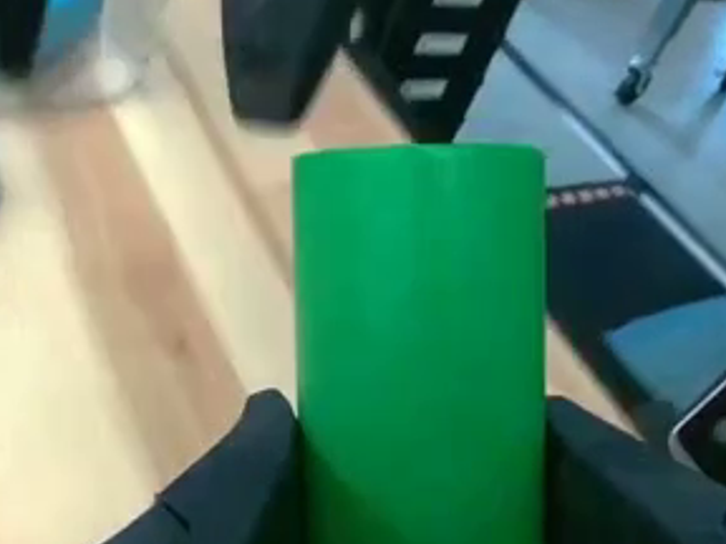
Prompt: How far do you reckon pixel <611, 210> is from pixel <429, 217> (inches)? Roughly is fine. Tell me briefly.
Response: Just about 76 inches.

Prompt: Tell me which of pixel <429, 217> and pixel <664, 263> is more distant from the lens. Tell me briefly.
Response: My answer is pixel <664, 263>.

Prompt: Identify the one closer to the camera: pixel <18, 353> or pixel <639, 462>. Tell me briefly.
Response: Closer: pixel <639, 462>

